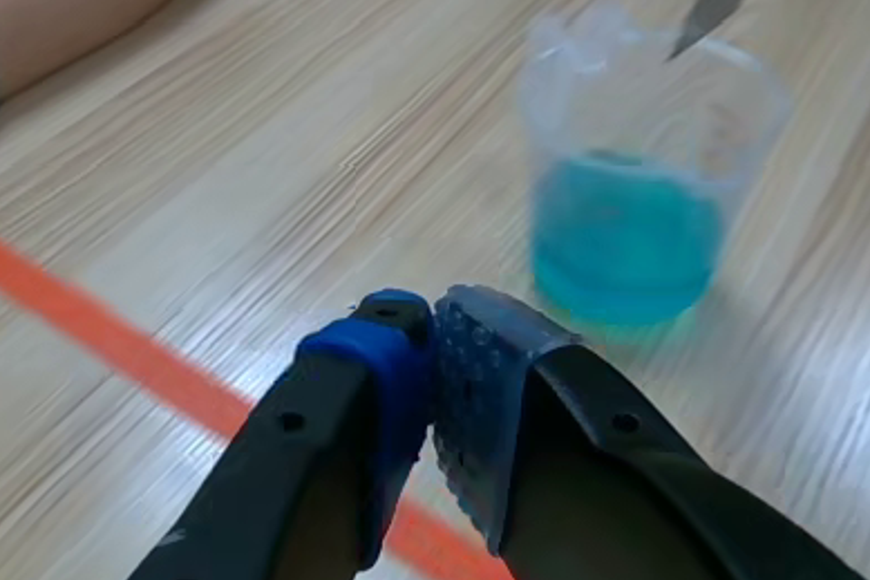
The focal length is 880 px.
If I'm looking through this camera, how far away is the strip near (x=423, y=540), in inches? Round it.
About 12 inches from the camera.
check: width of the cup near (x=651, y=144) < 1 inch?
no
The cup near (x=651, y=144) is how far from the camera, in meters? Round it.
Depth: 0.36 meters.
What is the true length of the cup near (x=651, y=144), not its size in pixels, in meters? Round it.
It's about 0.12 meters long.
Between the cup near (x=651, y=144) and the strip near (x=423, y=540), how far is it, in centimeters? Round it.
Just about 19 centimeters.
